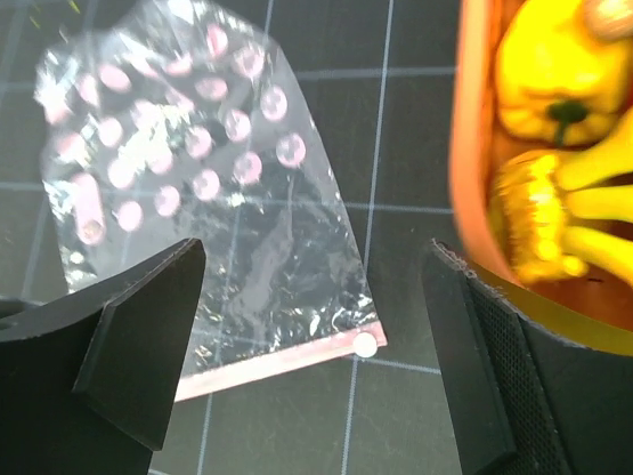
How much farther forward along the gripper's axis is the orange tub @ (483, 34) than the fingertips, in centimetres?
7 cm.
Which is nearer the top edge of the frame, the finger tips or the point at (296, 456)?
The finger tips.
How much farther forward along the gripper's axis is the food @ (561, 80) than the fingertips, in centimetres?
11 cm.
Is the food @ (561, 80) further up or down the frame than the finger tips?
Up.
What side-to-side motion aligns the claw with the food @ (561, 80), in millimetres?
125 mm right.
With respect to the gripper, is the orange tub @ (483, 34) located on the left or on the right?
Right.
